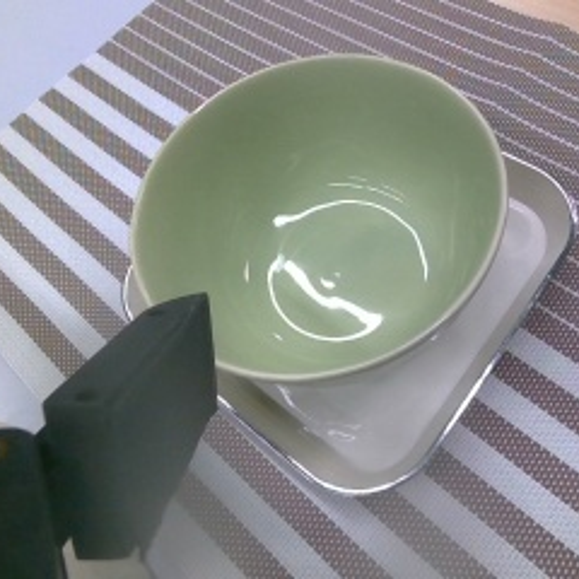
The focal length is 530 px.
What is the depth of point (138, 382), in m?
0.07
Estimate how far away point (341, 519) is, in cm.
18.8
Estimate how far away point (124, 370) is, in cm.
7.3
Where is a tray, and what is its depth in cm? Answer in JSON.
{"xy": [355, 430], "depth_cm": 19.8}
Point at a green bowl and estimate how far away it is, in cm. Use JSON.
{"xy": [319, 213], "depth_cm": 23.2}
